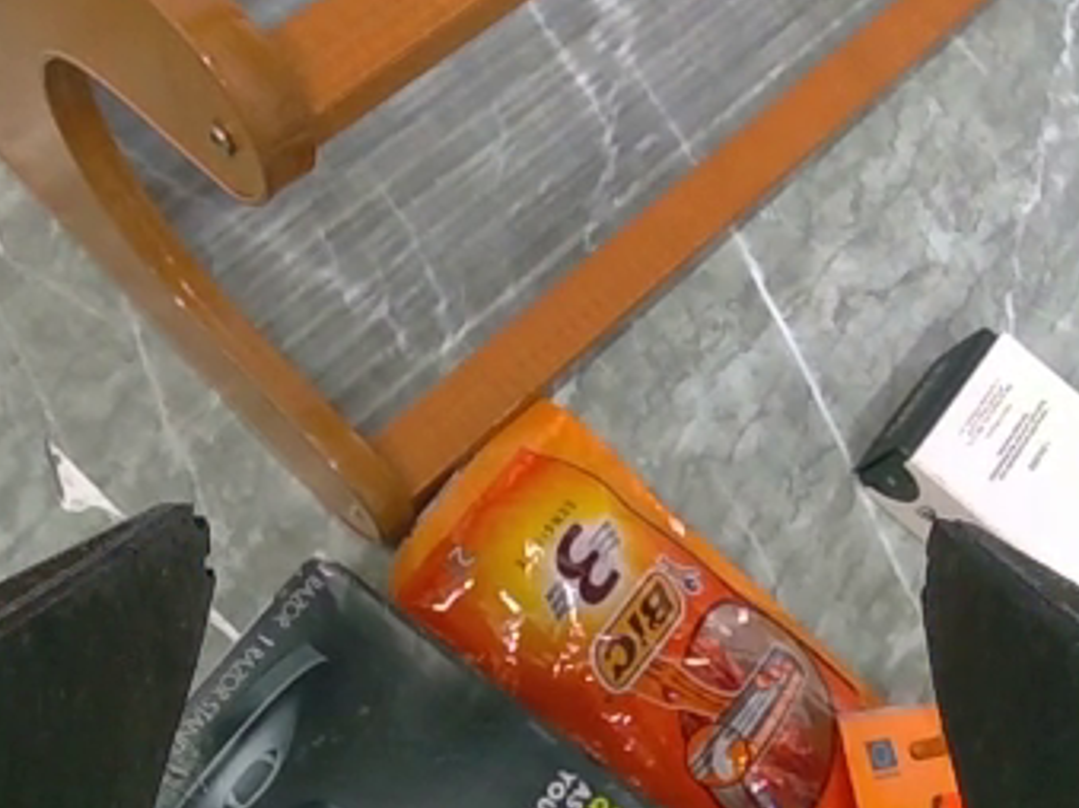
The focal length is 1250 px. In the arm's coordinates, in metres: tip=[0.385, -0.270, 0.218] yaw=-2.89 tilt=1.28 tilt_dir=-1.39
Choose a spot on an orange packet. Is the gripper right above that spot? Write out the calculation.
Orange packet: pixel (549, 567)
Spot straight below the gripper: (443, 711)
Gap right in the picture ~ 0.029 m
Gap up in the picture ~ 0.043 m
Picture right, in the arm's axes = (cos(yaw), sin(yaw)) = (cos(-2.89), sin(-2.89)) = (-0.969, -0.249)
Picture up, in the arm's axes = (-sin(yaw), cos(yaw)) = (0.249, -0.969)
Move = gap right * picture right + gap up * picture up = 0.029 * (-0.969, -0.249) + 0.043 * (0.249, -0.969) = (-0.017, -0.049) m
Goal = tip + move = (0.385, -0.270) + (-0.017, -0.049) = (0.368, -0.319) m
Distance to move = sqrt((-0.017)**2 + (-0.049)**2) = 0.052 m
Lined up (within 0.02 m)? 0.052 >= 0.02, so no
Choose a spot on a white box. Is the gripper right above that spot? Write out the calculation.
White box: pixel (994, 446)
Spot straight below the gripper: (443, 711)
Gap right in the picture ~ 0.157 m
Gap up in the picture ~ 0.086 m
Picture right, in the arm's axes = (cos(yaw), sin(yaw)) = (cos(-2.89), sin(-2.89)) = (-0.969, -0.249)
Picture up, in the arm's axes = (-sin(yaw), cos(yaw)) = (0.249, -0.969)
Move = gap right * picture right + gap up * picture up = 0.157 * (-0.969, -0.249) + 0.086 * (0.249, -0.969) = (-0.131, -0.122) m
Goal = tip + move = (0.385, -0.270) + (-0.131, -0.122) = (0.254, -0.392) m
Distance to move = sqrt((-0.131)**2 + (-0.122)**2) = 0.179 m
Lined up (within 0.02 m)? 0.179 >= 0.02, so no
